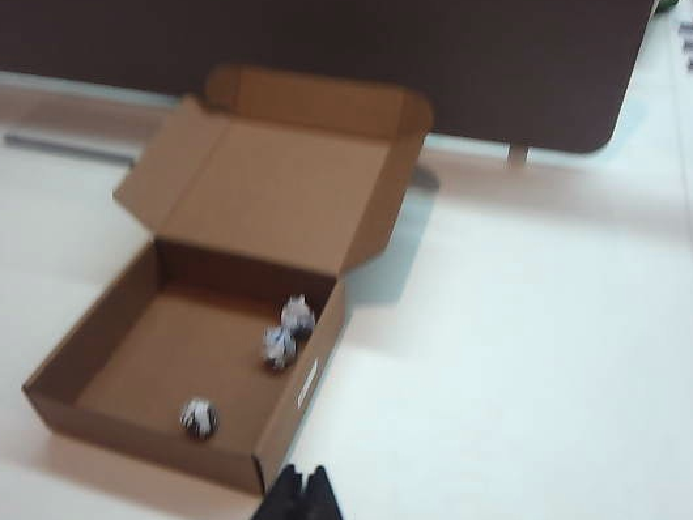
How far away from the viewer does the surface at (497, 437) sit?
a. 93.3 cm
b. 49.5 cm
b. 49.5 cm

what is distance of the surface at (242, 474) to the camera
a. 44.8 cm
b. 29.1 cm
a. 44.8 cm

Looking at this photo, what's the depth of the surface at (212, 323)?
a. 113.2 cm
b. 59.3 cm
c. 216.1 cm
b. 59.3 cm

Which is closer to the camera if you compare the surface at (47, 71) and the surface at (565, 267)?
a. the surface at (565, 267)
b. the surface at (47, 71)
a. the surface at (565, 267)

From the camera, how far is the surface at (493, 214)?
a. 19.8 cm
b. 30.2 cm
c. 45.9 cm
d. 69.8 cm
d. 69.8 cm

